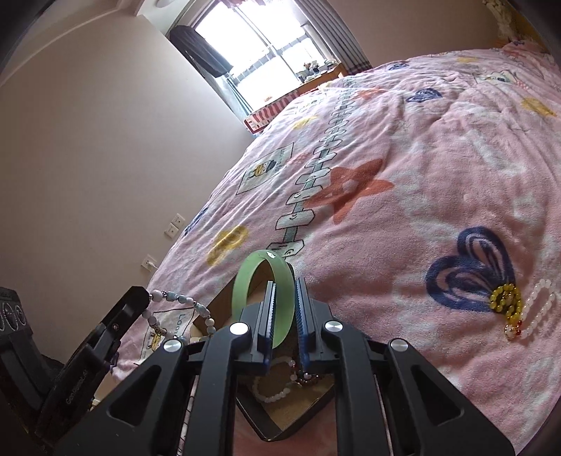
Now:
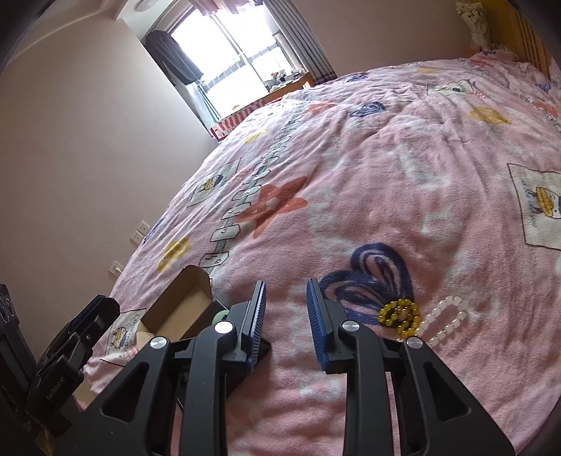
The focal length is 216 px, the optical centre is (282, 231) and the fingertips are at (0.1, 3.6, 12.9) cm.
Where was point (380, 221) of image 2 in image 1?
[476, 205]
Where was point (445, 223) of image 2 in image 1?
[531, 208]
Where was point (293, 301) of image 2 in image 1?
[400, 293]
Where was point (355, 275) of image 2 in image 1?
[463, 261]
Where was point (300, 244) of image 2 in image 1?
[398, 229]
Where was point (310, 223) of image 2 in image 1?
[404, 206]
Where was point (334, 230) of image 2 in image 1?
[432, 213]
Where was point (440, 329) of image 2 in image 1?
[538, 312]
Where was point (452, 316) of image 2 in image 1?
[545, 299]
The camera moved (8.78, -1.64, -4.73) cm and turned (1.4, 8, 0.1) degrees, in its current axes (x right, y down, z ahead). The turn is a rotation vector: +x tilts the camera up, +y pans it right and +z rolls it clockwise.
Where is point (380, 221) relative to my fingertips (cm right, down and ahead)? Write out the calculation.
Match in image 1: (476, 205)
Lens distortion: too large to triangulate
Depth by eye ≈ 27.6 cm
Right of the camera ≈ 13.5 cm
Down from the camera ≈ -1.3 cm
Offset = (right, down, depth) − fingertips = (13.5, -1.3, 27.6) − (0.1, 3.6, 12.9) = (13.4, -4.9, 14.7) cm
Between the fingers? no
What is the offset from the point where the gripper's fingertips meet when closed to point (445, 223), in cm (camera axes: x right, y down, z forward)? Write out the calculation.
Match in image 1: (531, 208)
Lens distortion: too large to triangulate
Depth by eye ≈ 21.8 cm
Right of the camera ≈ 20.8 cm
Down from the camera ≈ -0.9 cm
Offset = (right, down, depth) − fingertips = (20.8, -0.9, 21.8) − (0.1, 3.6, 12.9) = (20.7, -4.5, 8.9) cm
Between the fingers? no
